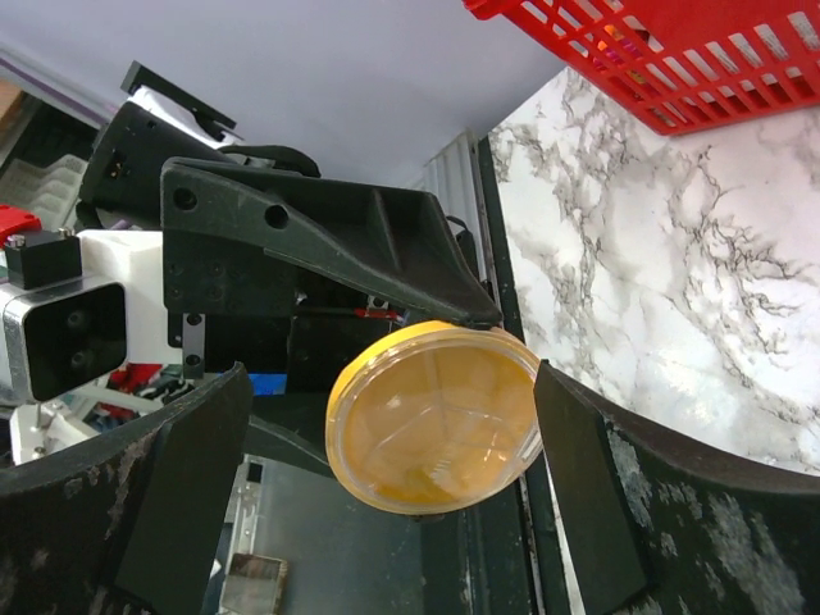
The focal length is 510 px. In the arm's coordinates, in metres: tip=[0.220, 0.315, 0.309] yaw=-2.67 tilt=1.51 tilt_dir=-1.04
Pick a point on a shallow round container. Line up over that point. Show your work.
Shallow round container: at (431, 429)
Spot straight below the gripper: (392, 376)
Gap right in the image ≈ -0.013 m (measured in the arm's xy plane; from this camera angle, the point appears right of the landing spot)
Gap up in the image ≈ -0.005 m
Image right, in the arm's axes = (cos(yaw), sin(yaw)) = (cos(-2.67), sin(-2.67)) = (-0.891, -0.454)
Image up, in the arm's axes = (-sin(yaw), cos(yaw)) = (0.454, -0.891)
Move = gap right × image right + gap up × image up = -0.013 × (-0.891, -0.454) + (-0.005) × (0.454, -0.891) = (0.009, 0.010) m
Target = tip + move = (0.220, 0.315) + (0.009, 0.010) = (0.229, 0.325) m
Distance to move = √(0.009² + 0.010²) = 0.013 m
Lined up before the move (within 0.02 m)? 0.013 < 0.02, so yes
